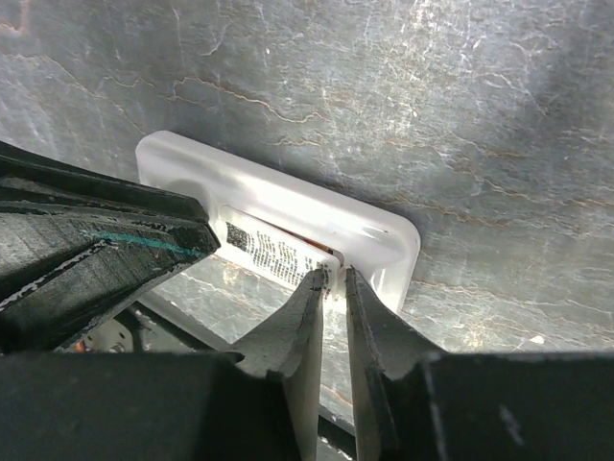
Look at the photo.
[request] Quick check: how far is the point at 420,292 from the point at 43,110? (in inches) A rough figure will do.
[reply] about 9 inches
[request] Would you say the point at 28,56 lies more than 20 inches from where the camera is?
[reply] no
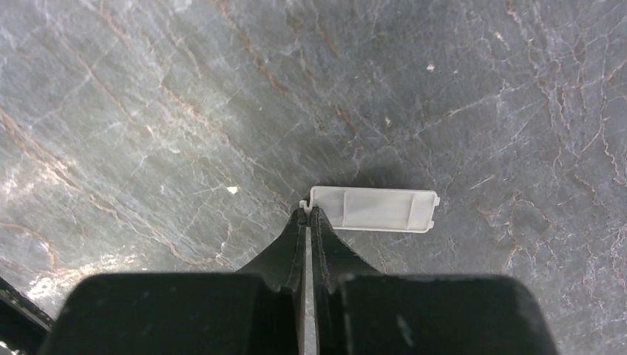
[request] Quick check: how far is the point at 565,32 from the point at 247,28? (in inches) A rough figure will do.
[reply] about 5 inches
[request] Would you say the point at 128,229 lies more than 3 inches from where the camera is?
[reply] yes
